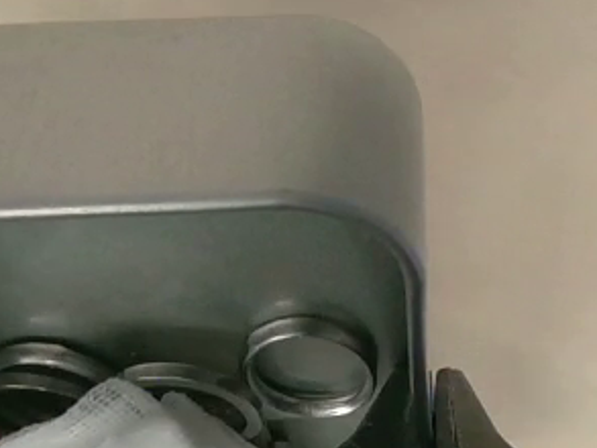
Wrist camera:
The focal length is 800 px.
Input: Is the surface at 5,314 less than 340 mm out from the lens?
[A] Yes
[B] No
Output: [A]
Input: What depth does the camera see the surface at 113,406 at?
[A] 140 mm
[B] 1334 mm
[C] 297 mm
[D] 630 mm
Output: [A]
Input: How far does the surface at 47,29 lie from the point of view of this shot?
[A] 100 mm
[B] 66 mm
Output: [A]
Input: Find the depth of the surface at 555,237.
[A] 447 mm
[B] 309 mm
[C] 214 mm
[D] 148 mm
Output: [C]
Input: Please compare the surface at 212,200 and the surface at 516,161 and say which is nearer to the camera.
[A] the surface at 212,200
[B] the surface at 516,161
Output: [A]
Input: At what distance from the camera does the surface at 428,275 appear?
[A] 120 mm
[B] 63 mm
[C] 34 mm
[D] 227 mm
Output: [D]
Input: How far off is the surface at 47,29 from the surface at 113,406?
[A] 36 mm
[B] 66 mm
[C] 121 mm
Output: [B]
